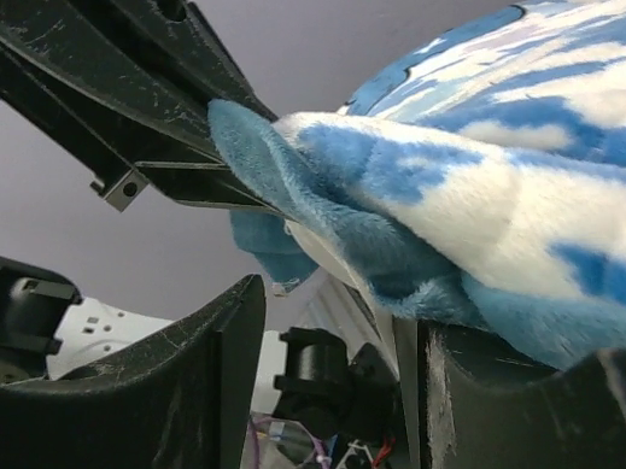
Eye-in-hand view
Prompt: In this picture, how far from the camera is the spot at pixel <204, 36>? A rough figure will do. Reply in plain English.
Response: The camera is separated from the spot at pixel <204, 36> by 0.15 meters.

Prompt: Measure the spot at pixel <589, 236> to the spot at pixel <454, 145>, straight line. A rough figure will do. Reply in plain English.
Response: Measured point to point, the spot at pixel <589, 236> and the spot at pixel <454, 145> are 0.03 meters apart.

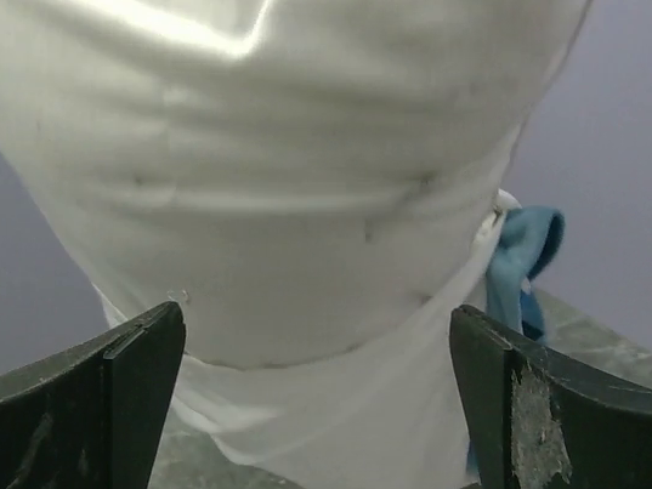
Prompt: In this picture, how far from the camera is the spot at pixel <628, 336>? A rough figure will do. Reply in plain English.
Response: The camera is separated from the spot at pixel <628, 336> by 0.64 meters.

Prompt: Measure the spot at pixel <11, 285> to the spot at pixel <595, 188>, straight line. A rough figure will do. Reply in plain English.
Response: Measured point to point, the spot at pixel <11, 285> and the spot at pixel <595, 188> are 0.80 meters apart.

